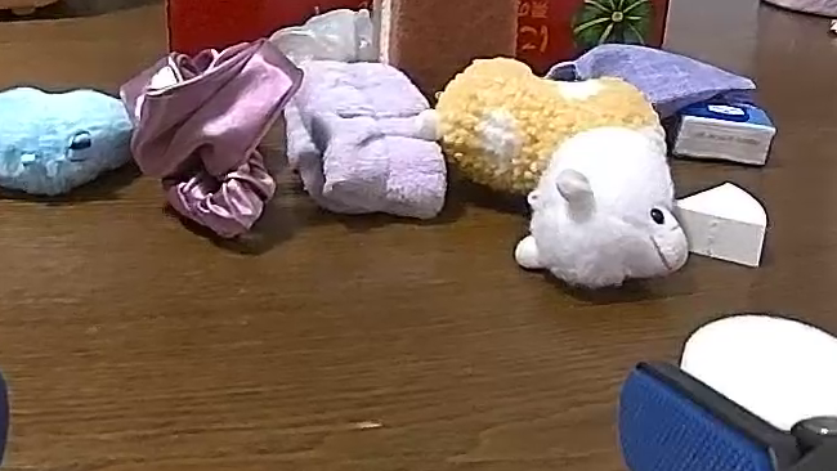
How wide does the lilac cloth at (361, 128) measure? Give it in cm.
~7.2cm
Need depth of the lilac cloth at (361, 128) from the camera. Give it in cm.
~41.7cm
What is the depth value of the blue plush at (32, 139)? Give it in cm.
~41.8cm
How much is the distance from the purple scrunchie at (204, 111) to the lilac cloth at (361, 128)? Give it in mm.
~72mm
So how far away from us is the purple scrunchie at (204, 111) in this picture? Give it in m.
~0.386m
